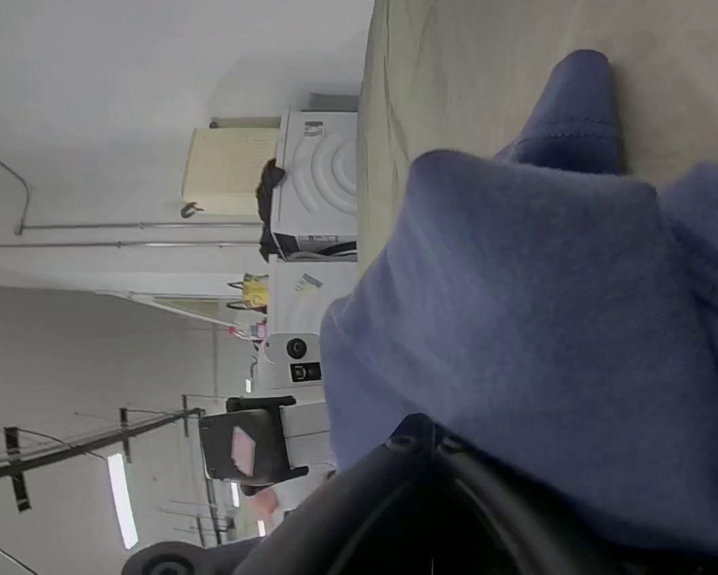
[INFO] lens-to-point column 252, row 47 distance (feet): 4.3
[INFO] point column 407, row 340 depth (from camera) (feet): 0.3
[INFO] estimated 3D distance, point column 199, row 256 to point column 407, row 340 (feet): 8.6
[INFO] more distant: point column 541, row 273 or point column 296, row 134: point column 296, row 134
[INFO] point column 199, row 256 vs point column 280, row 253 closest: point column 280, row 253
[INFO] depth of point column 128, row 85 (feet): 4.8
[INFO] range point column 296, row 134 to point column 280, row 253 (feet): 1.6
